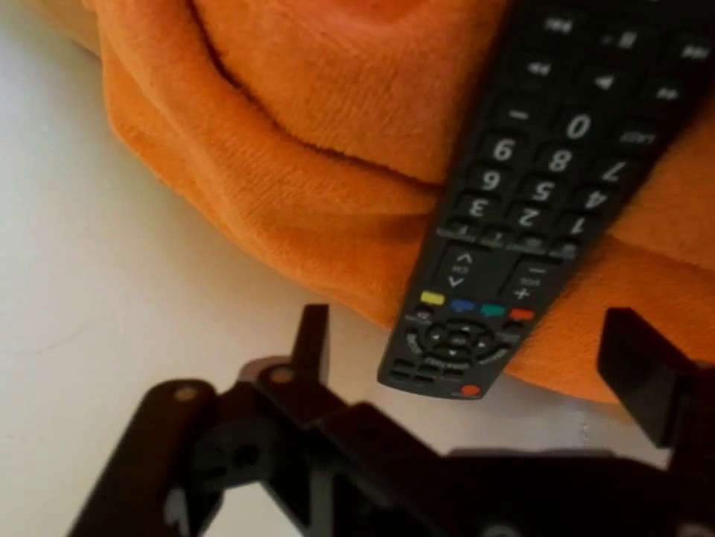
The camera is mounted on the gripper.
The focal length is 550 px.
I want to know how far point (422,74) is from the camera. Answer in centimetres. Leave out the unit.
13.9

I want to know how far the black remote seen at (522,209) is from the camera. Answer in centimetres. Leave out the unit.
15.2

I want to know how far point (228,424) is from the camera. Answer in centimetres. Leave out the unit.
11.1

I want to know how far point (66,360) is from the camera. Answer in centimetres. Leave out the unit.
23.7

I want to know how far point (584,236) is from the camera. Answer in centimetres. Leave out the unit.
15.6

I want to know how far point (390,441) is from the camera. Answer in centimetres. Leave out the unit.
8.9

